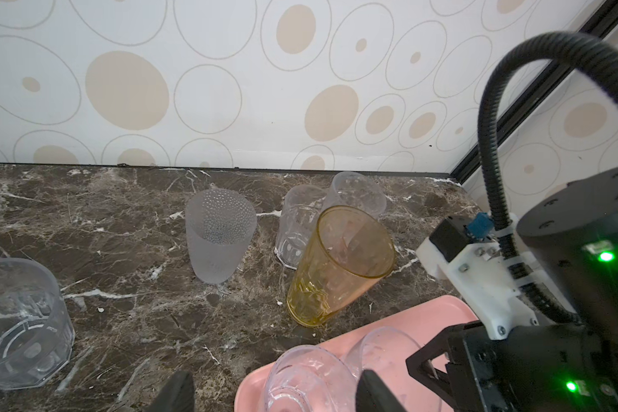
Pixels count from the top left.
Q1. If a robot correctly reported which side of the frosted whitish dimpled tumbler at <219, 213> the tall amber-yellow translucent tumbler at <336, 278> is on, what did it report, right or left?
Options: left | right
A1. right

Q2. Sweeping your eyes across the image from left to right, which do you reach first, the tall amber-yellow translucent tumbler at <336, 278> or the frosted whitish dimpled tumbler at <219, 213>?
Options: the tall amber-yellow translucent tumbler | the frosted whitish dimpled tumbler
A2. the frosted whitish dimpled tumbler

